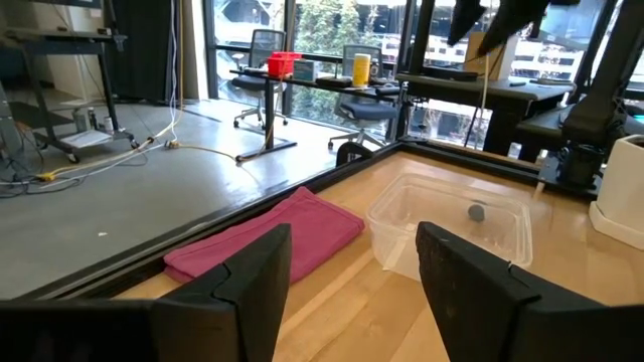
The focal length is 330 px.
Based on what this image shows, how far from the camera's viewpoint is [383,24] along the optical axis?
3.514m

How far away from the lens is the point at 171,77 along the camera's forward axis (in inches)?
181.50

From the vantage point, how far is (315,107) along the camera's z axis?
428.9cm

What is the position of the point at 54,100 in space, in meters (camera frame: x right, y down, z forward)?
(-3.328, -1.036, 3.966)

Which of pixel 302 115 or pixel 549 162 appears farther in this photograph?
pixel 302 115

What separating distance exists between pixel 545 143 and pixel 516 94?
166 millimetres

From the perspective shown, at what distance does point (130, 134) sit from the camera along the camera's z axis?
10.946ft

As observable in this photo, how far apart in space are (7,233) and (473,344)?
257.0 cm

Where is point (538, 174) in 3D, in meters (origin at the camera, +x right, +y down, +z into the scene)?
(0.458, -0.021, 0.691)

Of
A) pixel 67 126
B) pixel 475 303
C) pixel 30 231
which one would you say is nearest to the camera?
pixel 475 303

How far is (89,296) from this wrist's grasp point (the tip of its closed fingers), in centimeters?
30.5

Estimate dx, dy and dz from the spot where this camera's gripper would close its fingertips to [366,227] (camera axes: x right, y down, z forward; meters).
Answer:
(0.048, 0.042, 0.346)

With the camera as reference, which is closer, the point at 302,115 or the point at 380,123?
the point at 380,123

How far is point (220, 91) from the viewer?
5.061 metres

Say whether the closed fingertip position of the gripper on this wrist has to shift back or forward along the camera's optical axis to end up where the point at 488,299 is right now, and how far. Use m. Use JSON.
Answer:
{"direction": "back", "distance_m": 0.041}

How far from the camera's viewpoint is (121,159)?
3009mm

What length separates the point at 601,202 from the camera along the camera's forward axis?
51.3 cm

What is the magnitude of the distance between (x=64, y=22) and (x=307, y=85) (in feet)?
7.506

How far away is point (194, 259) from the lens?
341mm

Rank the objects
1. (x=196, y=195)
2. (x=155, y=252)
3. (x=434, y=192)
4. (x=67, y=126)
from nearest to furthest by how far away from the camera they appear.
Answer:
1. (x=155, y=252)
2. (x=434, y=192)
3. (x=196, y=195)
4. (x=67, y=126)

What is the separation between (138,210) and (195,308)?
250.7cm

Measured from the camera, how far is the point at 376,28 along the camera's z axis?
11.686ft

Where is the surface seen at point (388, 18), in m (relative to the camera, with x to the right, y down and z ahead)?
(0.686, -1.775, 3.470)

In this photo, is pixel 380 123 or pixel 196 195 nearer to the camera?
pixel 196 195

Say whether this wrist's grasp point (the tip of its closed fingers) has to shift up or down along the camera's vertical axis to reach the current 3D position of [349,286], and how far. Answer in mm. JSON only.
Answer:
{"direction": "down", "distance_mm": 91}

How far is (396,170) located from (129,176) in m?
2.672
